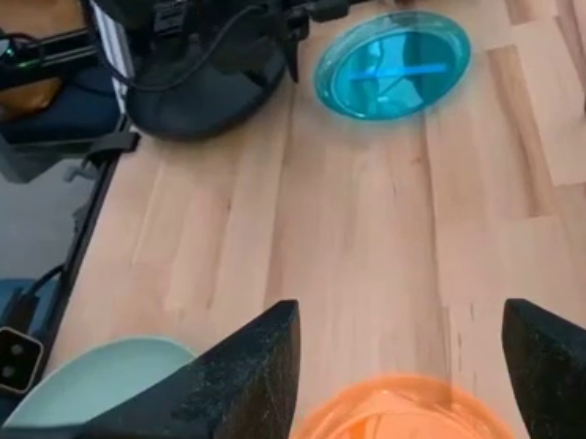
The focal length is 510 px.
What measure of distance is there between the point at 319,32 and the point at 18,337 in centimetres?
42.2

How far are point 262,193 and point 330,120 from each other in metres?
0.099

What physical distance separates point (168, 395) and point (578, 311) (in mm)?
322

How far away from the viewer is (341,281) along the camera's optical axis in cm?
39.3

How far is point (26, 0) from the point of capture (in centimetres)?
128.4

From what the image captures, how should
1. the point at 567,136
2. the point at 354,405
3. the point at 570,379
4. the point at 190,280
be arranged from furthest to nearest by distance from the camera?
the point at 190,280, the point at 567,136, the point at 354,405, the point at 570,379

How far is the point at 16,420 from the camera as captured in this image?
15.49 inches

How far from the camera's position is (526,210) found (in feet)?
1.210

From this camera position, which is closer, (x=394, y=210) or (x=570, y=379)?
(x=570, y=379)

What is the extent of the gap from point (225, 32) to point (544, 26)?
303 mm

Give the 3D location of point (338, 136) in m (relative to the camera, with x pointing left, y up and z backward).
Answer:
(-0.045, 0.078, -0.482)

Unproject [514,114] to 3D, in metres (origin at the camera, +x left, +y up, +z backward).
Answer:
(-0.192, 0.091, -0.424)

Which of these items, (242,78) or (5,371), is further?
(242,78)

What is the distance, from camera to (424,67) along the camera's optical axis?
1.611 feet

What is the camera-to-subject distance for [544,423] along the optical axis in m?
0.083

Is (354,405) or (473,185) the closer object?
(354,405)

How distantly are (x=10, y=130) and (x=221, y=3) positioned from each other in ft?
3.346

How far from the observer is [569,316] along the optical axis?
1.029 feet

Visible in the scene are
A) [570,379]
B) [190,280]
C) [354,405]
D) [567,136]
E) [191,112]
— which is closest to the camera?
[570,379]

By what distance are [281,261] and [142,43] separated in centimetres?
38.2

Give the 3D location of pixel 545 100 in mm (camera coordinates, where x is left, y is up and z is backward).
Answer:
(-219, 104, -420)

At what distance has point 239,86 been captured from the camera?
0.572m

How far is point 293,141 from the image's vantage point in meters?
0.501
